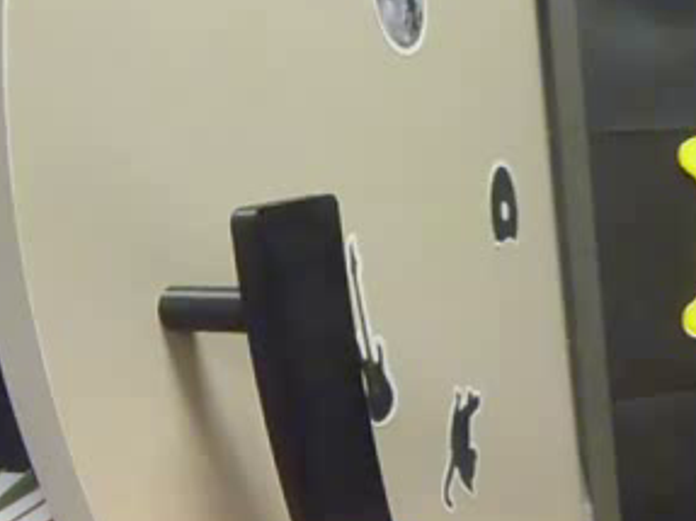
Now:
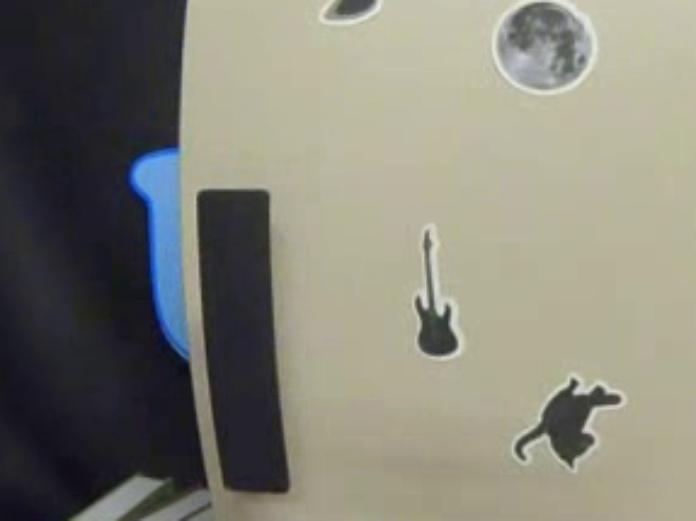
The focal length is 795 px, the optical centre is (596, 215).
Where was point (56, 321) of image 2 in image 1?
out of view
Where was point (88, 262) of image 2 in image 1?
out of view
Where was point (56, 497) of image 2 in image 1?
out of view
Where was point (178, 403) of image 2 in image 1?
hidden
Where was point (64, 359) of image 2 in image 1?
out of view
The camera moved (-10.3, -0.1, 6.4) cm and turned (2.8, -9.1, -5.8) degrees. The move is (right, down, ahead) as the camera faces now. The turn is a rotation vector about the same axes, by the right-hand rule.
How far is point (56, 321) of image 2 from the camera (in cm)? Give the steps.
Same point in image 1: out of view, so can't triangulate
Estimated depth ≈ 70.5 cm
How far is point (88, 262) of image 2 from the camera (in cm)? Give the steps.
Same point in image 1: out of view, so can't triangulate
Estimated depth ≈ 71.8 cm
